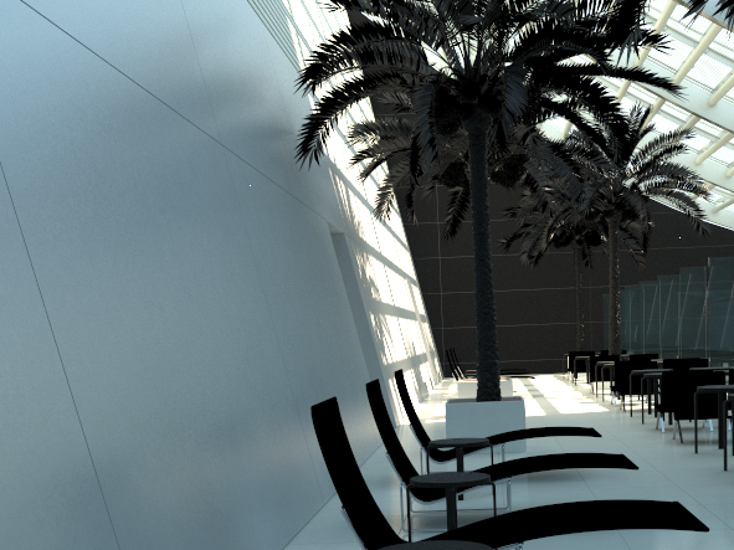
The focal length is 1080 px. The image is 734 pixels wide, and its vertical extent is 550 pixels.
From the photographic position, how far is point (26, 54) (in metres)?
5.67

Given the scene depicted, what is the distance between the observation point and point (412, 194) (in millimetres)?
21256

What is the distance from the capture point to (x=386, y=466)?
1249cm

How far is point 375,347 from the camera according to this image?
18.0 metres

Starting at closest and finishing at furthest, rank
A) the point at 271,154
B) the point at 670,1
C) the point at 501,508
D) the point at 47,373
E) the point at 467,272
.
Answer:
the point at 47,373, the point at 501,508, the point at 271,154, the point at 670,1, the point at 467,272

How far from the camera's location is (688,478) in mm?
10212

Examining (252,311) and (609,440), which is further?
(609,440)

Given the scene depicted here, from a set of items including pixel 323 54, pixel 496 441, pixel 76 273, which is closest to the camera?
pixel 76 273

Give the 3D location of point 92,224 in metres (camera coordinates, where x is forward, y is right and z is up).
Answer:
(5.81, -1.39, 0.24)

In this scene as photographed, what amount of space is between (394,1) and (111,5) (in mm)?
7440

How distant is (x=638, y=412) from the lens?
18.7 meters

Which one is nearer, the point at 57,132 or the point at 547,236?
the point at 57,132

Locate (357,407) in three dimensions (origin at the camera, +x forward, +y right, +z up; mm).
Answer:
(13687, -132, -1667)

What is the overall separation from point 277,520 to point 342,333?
6.63m

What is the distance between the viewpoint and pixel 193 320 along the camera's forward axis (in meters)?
7.17

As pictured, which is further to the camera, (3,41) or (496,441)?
(496,441)

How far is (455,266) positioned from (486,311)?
976 inches

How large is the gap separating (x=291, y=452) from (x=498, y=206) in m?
30.4

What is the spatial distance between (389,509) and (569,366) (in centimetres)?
2336

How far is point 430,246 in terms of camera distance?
38.8 metres

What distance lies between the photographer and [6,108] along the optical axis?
5.17 meters

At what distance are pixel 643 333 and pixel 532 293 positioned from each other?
1136 cm

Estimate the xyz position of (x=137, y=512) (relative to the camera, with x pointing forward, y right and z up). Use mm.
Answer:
(5104, -1087, -1114)
